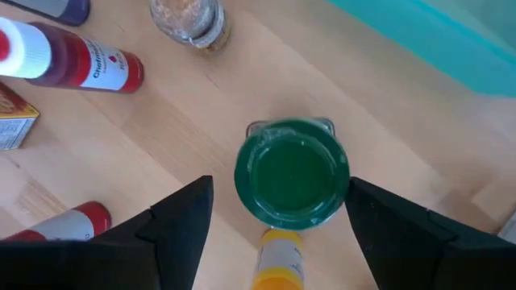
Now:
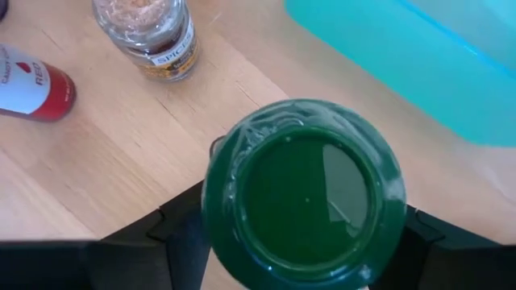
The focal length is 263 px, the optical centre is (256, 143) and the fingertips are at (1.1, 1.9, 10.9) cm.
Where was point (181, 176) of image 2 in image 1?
[227, 133]
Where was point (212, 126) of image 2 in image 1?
[245, 91]
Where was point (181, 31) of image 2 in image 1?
[214, 20]
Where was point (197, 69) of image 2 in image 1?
[230, 43]
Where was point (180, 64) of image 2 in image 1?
[215, 43]
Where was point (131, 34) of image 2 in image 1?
[179, 31]
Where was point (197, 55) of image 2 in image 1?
[228, 32]
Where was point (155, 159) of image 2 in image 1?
[206, 119]
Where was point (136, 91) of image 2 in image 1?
[185, 65]
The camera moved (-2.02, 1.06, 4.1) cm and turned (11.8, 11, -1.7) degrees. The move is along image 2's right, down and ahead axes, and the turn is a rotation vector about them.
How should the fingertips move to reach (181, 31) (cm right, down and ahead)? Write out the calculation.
Same point in image 1: (214, 20)
Lens distortion: small
Without the rotation = (214, 20) rotated by (-11.8, -11, 1.7) degrees = (168, 75)
Parallax in y = 75 − 31 = 44 px
Pixels from centre = 75 − 143 = -68 px
Depth = (focal length × move down − pixels from centre × move ahead) ÷ parallax = (263 × 1.06 − (-68) × 4.1) ÷ 44 = (278.78 − (-278.8)) ÷ 44 = 557.58 ÷ 44 = 12.7 cm
Right of the camera = (x − centre x) × depth ÷ focal length = (181 − 256) × 12.7 ÷ 263 = -3.6 cm
Down from the camera = (y − centre y) × depth ÷ focal length = (31 − 143) × 12.7 ÷ 263 = -5.4 cm
Offset = (right, down, depth) − fingertips = (-3.6, -5.4, 12.7) − (1.1, 1.9, 10.9) = (-4.7, -7.3, 1.8) cm
Between the fingers? no
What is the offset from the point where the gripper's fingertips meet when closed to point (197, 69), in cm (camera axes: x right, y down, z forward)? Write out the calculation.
Same point in image 1: (230, 43)
Lens distortion: small
Without the rotation = (230, 43) rotated by (-11.8, -11, 1.7) degrees = (182, 98)
Parallax in y = 98 − 69 = 29 px
Pixels from centre = 98 − 143 = -45 px
Depth = (focal length × move down − pixels from centre × move ahead) ÷ parallax = (263 × 1.06 − (-45) × 4.1) ÷ 29 = (278.78 − (-184.5)) ÷ 29 = 463.28 ÷ 29 = 16.0 cm
Right of the camera = (x − centre x) × depth ÷ focal length = (197 − 256) × 16.0 ÷ 263 = -3.6 cm
Down from the camera = (y − centre y) × depth ÷ focal length = (69 − 143) × 16.0 ÷ 263 = -4.5 cm
Offset = (right, down, depth) − fingertips = (-3.6, -4.5, 16.0) − (1.1, 1.9, 10.9) = (-4.7, -6.4, 5.1) cm
Between the fingers? no
